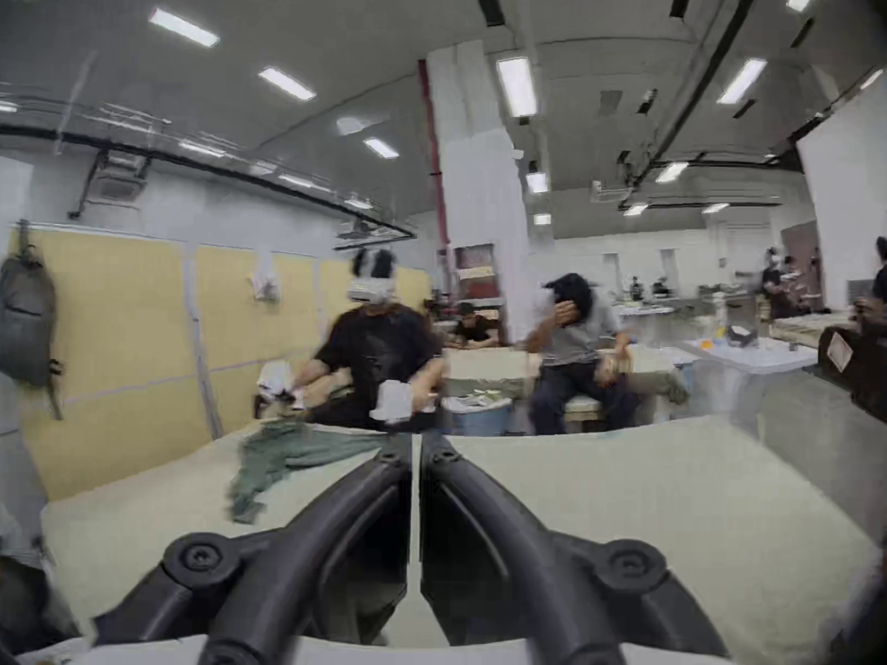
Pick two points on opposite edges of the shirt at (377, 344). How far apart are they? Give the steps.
Physical size ~ 40.9 cm
Edges: (350, 369), (414, 311)
Apparent size = sqrt((414 - 350)**2 + (369 - 311)**2) = 86 px
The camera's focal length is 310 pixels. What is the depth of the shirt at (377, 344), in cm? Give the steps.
Depth = focal length * physical size / apparent size = 310 * 40.9 / 86 = 147.4 cm
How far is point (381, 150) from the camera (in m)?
7.63
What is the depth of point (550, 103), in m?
5.63
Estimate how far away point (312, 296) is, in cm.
213.0
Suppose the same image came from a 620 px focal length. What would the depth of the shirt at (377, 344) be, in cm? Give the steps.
Depth = focal length * physical size / apparent size = 620 * 40.9 / 86 = 294.9 cm
